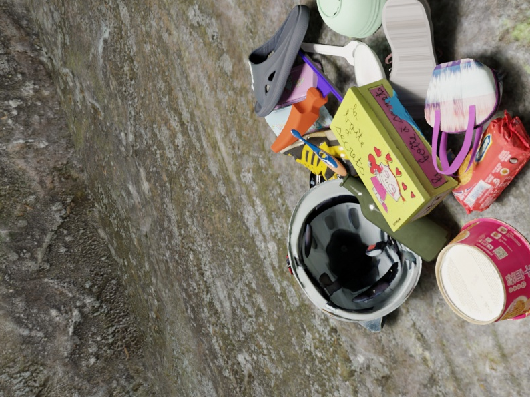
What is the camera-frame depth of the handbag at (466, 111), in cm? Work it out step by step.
Edges: (476, 60), (438, 172)
True size across the view ≈ 17.9 cm
Size in the image = sqrt((476 - 438)^2 + (172 - 60)^2) = 118 px
Focal length ≈ 610 px
Depth = focal length * true size / size in the image = 610 * 17.9 / 118 = 92.5 cm
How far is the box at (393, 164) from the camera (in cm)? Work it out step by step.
Edges: (347, 89), (429, 212)
True size across the view ≈ 24.0 cm
Size in the image = sqrt((429 - 347)^2 + (212 - 89)^2) = 148 px
Depth = focal length * true size / size in the image = 610 * 24.0 / 148 = 98.9 cm
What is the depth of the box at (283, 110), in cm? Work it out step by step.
Edges: (298, 65), (319, 129)
True size across the view ≈ 14.8 cm
Size in the image = sqrt((319 - 298)^2 + (129 - 65)^2) = 67 px
Depth = focal length * true size / size in the image = 610 * 14.8 / 67 = 134.7 cm
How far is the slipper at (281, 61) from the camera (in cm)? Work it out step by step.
Edges: (301, 4), (258, 116)
True size across the view ≈ 24.6 cm
Size in the image = sqrt((301 - 258)^2 + (116 - 4)^2) = 120 px
Depth = focal length * true size / size in the image = 610 * 24.6 / 120 = 125.0 cm
